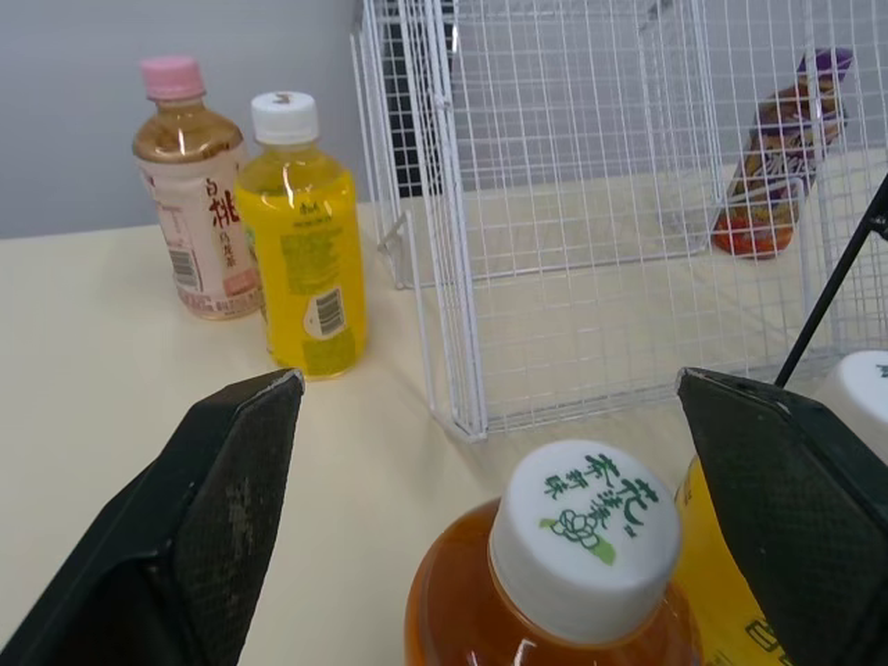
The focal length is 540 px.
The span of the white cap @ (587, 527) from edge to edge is 1.1 inches.
